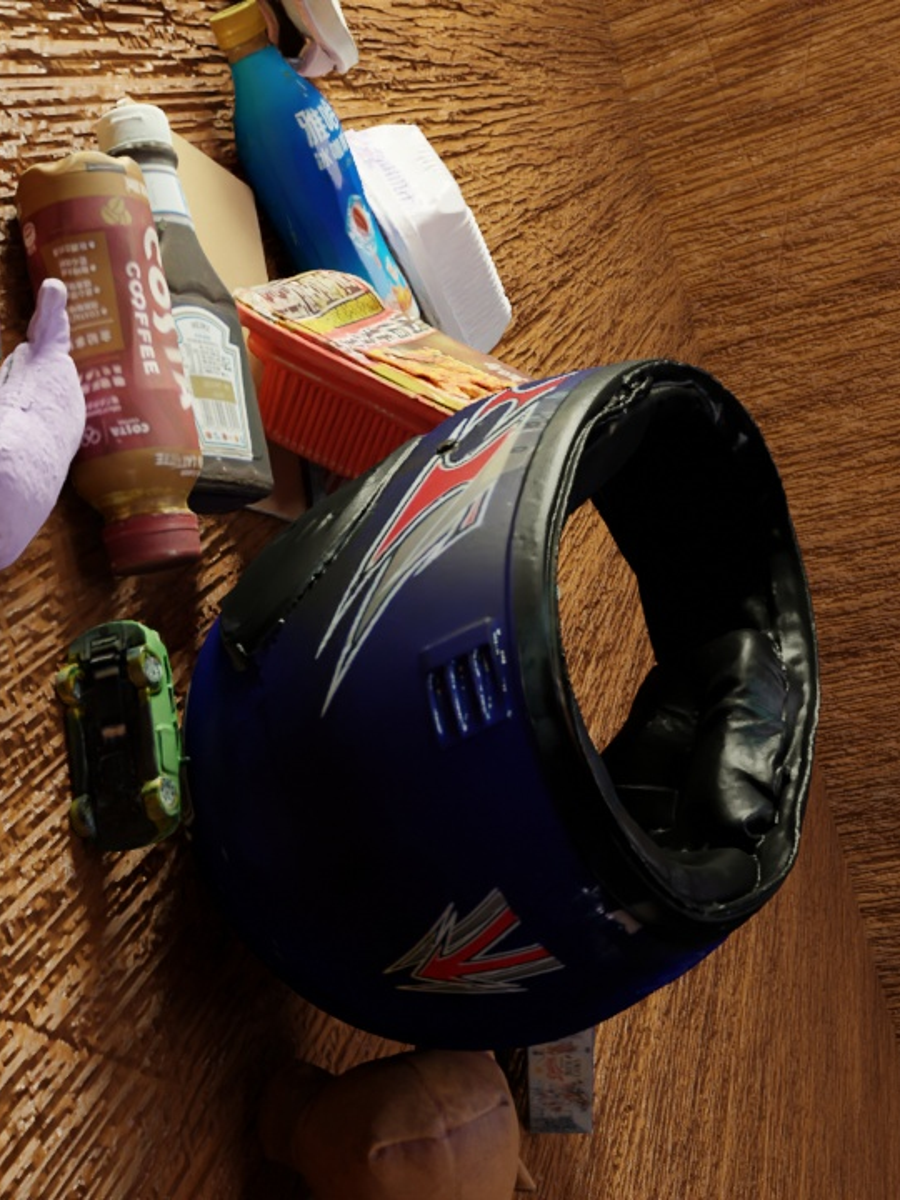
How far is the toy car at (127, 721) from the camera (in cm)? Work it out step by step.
Edges: (107, 622), (133, 850)
Real size: about 9.1 cm
Size in the image = sqrt((133 - 107)^2 + (850 - 622)^2) = 229 px
Focal length: about 1530 px
Depth = focal length * real size / size in the image = 1530 * 9.1 / 229 = 60.8 cm
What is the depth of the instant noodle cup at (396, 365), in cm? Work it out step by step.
Edges: (234, 293), (525, 379)
Real size: about 16.7 cm
Size in the image = sqrt((525 - 234)^2 + (379 - 293)^2) = 303 px
Depth = focal length * real size / size in the image = 1530 * 16.7 / 303 = 84.3 cm
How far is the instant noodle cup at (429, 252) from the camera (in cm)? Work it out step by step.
Edges: (379, 124), (490, 351)
Real size: about 17.3 cm
Size in the image = sqrt((490 - 379)^2 + (351 - 124)^2) = 253 px
Depth = focal length * real size / size in the image = 1530 * 17.3 / 253 = 104.6 cm
